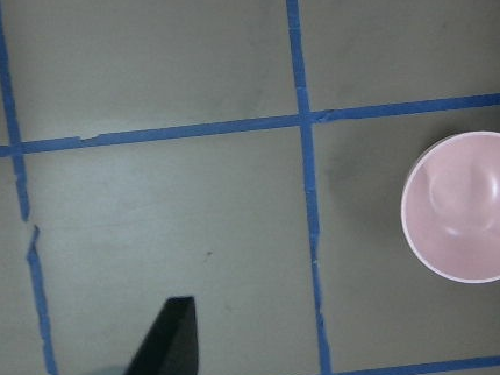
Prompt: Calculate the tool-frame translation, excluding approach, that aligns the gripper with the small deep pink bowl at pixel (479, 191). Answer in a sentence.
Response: The sideways and vertical offset from the gripper's axis to the small deep pink bowl at pixel (479, 191) is 12.6 cm right and 4.4 cm down.

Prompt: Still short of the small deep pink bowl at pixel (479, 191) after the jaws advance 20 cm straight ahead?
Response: yes

